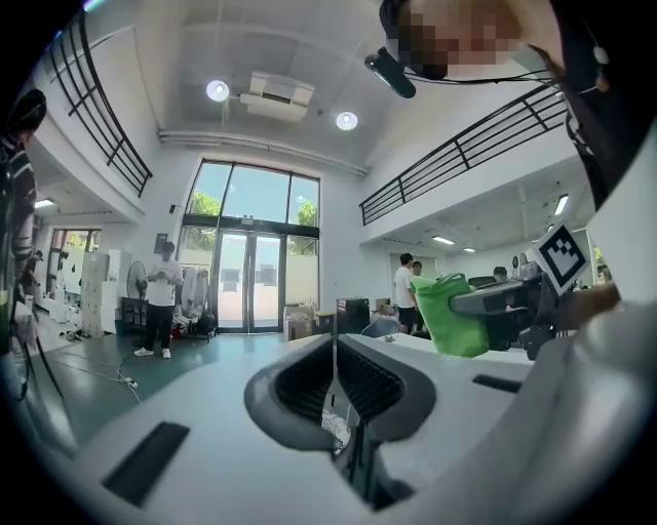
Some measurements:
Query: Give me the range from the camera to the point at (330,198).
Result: approx. 4277 millimeters
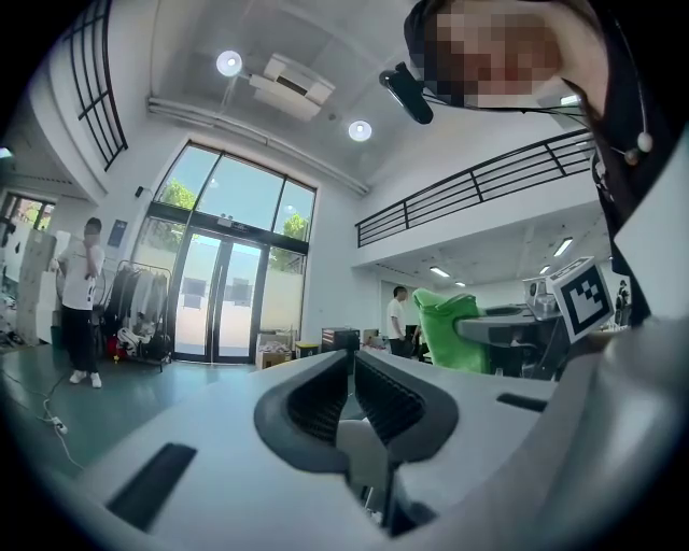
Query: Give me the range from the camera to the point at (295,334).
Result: approx. 3198 millimeters
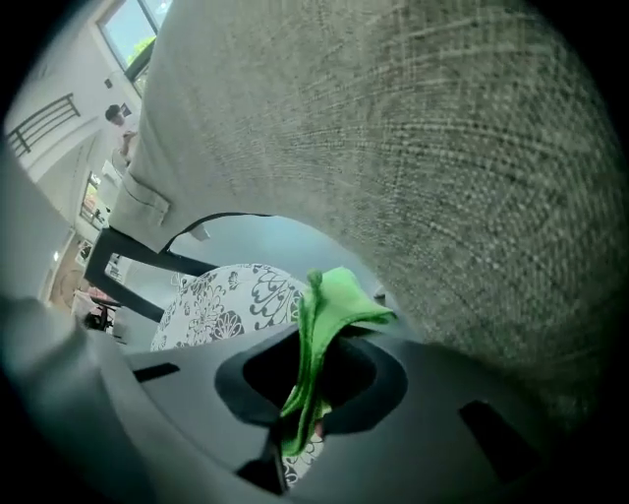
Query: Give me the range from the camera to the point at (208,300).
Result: approx. 204 millimeters
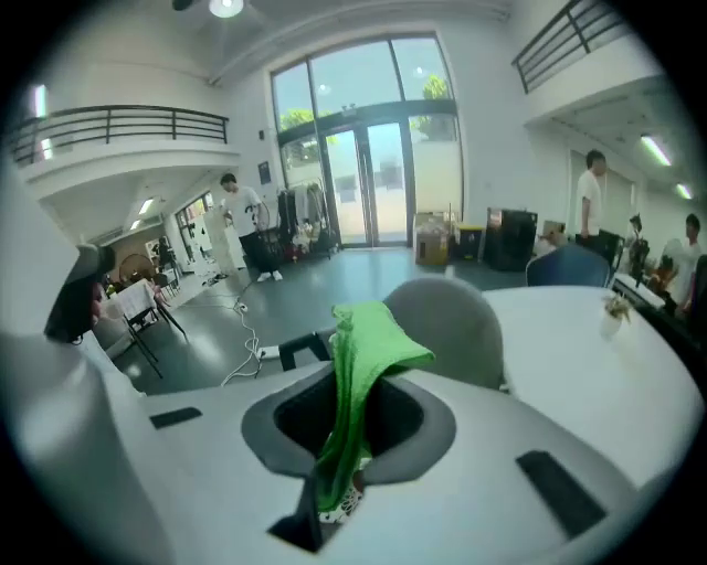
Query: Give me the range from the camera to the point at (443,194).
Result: approx. 2544 millimeters
